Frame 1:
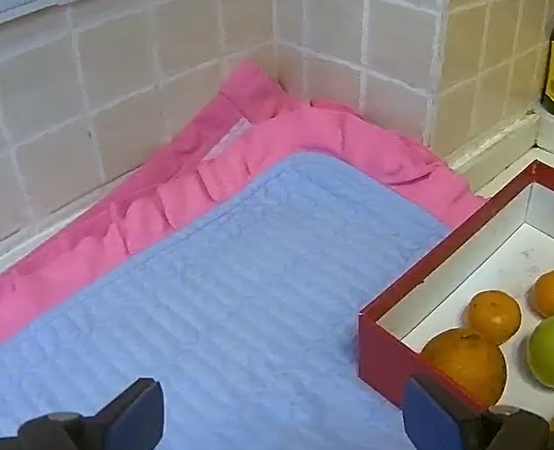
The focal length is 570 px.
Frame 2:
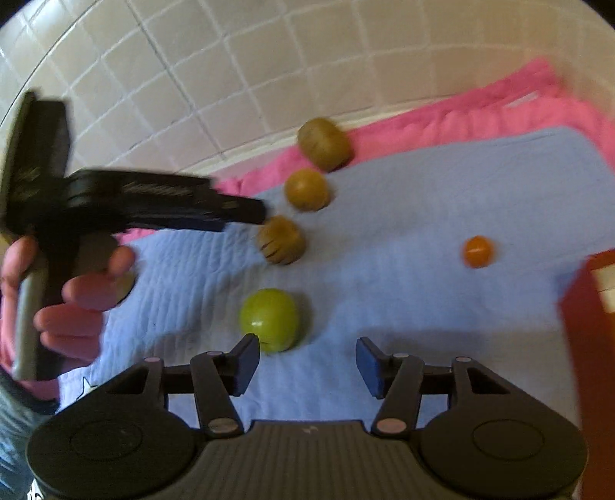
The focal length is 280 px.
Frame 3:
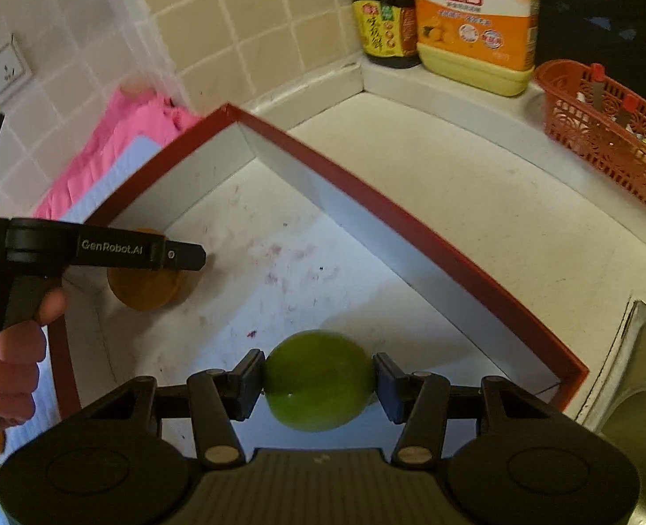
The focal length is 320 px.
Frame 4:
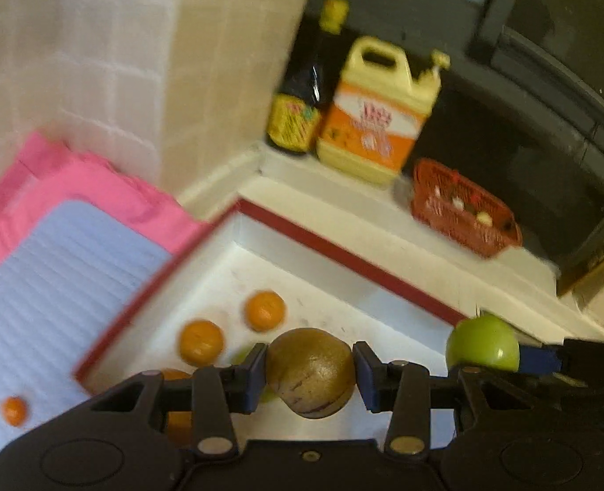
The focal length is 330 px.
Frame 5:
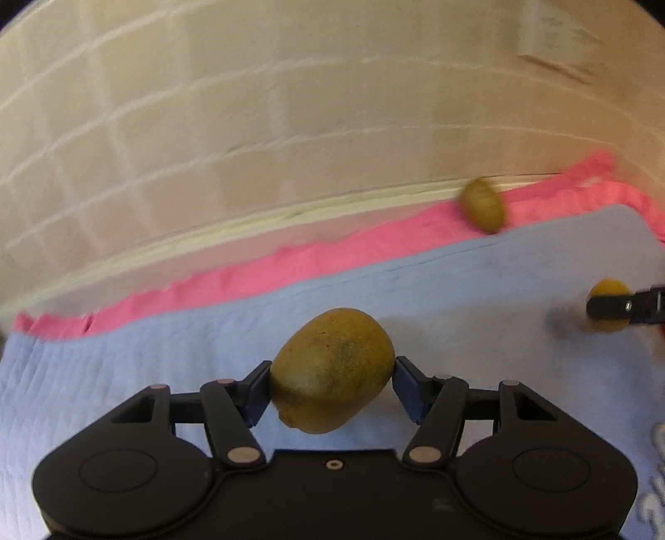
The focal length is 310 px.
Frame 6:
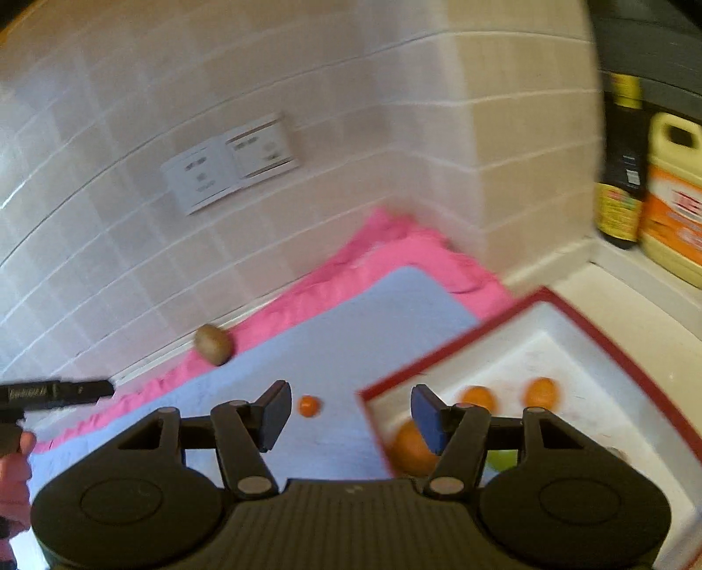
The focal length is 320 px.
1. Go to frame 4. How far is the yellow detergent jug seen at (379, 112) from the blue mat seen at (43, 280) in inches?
~19.3 inches
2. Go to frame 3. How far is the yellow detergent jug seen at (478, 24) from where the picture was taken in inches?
~10.0 inches
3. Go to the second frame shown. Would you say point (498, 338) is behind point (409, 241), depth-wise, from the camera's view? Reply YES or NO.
NO
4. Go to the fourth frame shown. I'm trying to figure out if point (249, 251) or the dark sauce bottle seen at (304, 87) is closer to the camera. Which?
point (249, 251)
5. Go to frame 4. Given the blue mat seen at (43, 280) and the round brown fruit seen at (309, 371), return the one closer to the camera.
the round brown fruit
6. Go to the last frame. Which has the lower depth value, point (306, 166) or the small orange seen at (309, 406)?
the small orange seen at (309, 406)
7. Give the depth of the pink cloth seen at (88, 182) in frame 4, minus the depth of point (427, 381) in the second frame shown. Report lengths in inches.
9.1 inches
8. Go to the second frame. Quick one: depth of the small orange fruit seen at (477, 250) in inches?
~7.7 inches
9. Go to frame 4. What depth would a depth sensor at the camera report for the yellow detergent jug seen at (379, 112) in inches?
~18.1 inches
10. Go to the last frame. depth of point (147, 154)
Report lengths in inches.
~13.3 inches
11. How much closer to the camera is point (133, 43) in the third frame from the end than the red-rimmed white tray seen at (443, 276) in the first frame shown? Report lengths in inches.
6.3 inches
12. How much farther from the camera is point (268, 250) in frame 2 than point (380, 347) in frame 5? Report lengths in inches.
4.6 inches
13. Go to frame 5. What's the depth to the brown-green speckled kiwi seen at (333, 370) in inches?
~4.8 inches
